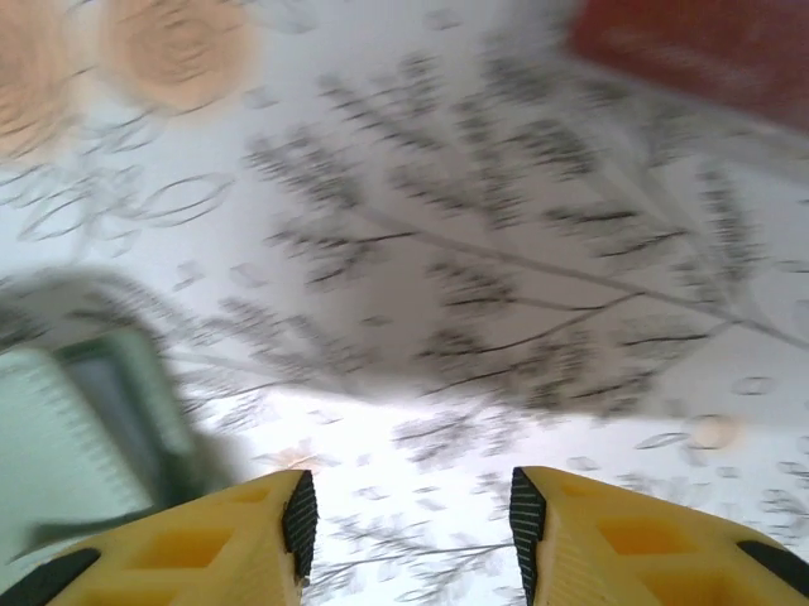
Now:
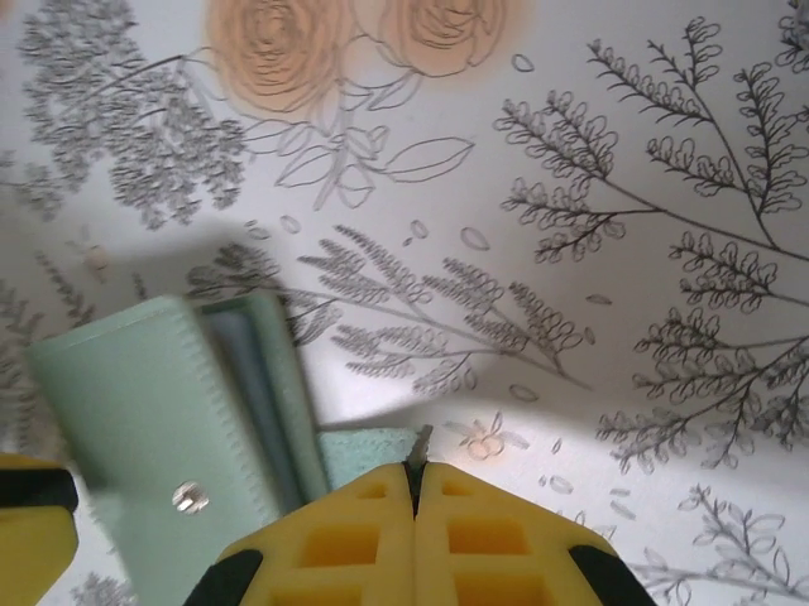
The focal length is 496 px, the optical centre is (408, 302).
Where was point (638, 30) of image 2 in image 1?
[362, 65]
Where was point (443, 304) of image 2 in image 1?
[227, 344]
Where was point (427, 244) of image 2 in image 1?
[201, 286]
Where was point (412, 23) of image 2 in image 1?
[137, 57]
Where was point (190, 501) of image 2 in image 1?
out of view
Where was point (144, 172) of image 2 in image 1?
out of view
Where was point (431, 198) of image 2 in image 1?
[195, 240]
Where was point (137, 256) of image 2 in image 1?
out of view
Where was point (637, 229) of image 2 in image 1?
[394, 253]
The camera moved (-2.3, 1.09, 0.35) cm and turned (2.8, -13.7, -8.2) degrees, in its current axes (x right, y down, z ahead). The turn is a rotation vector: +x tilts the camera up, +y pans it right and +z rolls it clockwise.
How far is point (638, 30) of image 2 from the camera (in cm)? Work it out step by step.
Match in image 1: (362, 65)
Lens distortion: small
Without the rotation = (362, 65) rotated by (-2.8, 13.7, 8.2) degrees = (513, 95)
Shift in x = 513 - 638 = -125 px
Pixels from centre = 513 - 408 = 105 px
Depth = (focal length * move right - pixels from centre * move ahead) / shift = (496 * (-2.3) - 105 * 0.35) / (-125) = (-1140.8 - 36.75) / (-125) = -1177.55 / (-125) = 9.4 cm
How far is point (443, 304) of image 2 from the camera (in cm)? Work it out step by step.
Match in image 1: (227, 344)
Lens distortion: small
Without the rotation = (227, 344) rotated by (-2.8, 13.7, 8.2) degrees = (346, 349)
Shift in x = 346 - 443 = -97 px
Pixels from centre = 346 - 408 = -62 px
Depth = (focal length * move right - pixels from centre * move ahead) / shift = (496 * (-2.3) - (-62) * 0.35) / (-97) = (-1140.8 - (-21.7)) / (-97) = -1119.1 / (-97) = 11.5 cm
